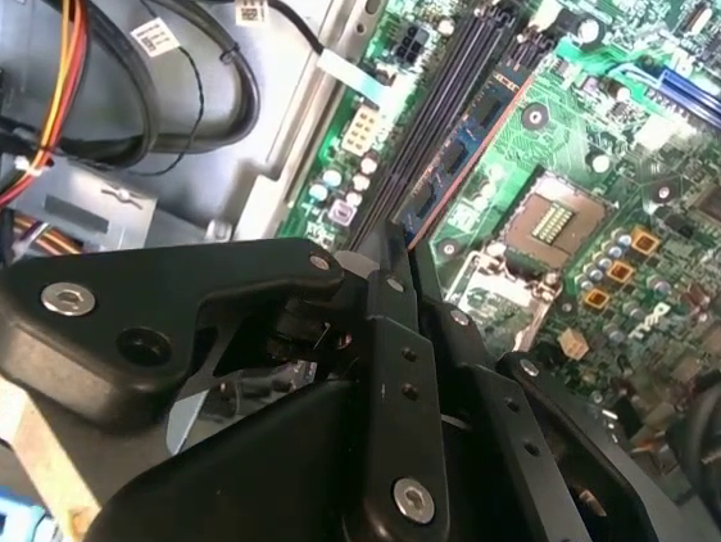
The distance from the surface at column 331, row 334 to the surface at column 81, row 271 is 52 millimeters.
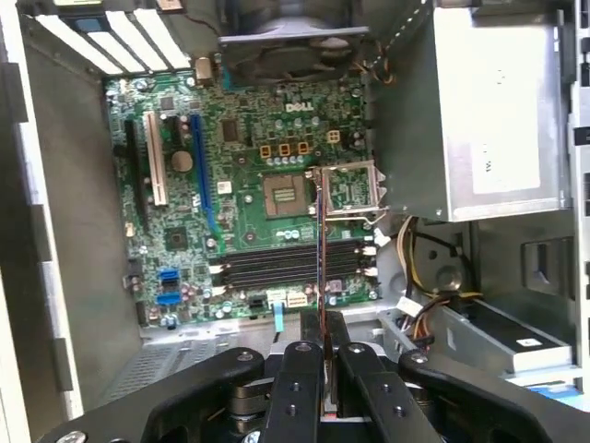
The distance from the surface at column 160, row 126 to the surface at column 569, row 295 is 355 millimeters.
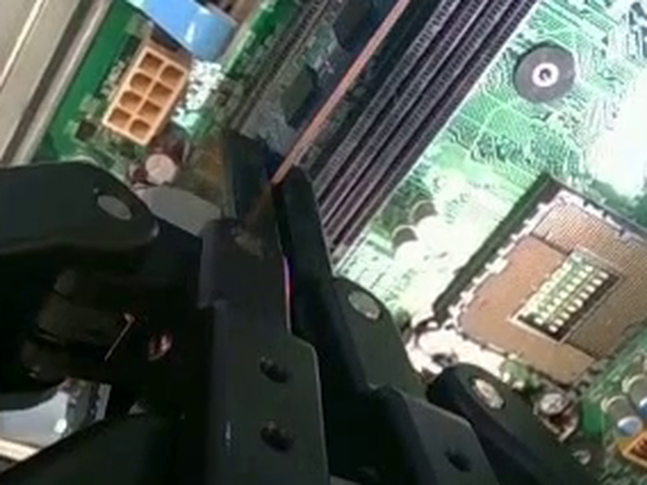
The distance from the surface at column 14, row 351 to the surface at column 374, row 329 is 47 millimeters.
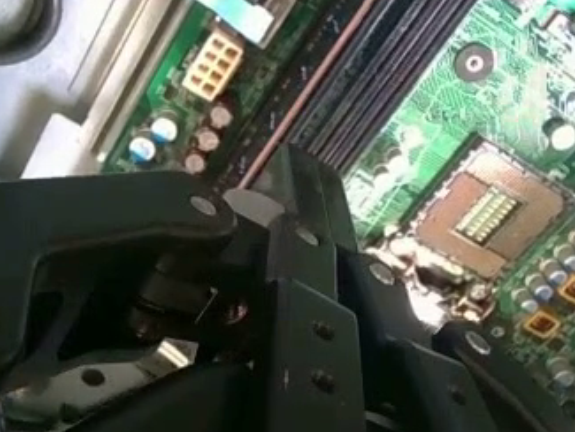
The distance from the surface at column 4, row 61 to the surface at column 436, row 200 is 145 millimeters.
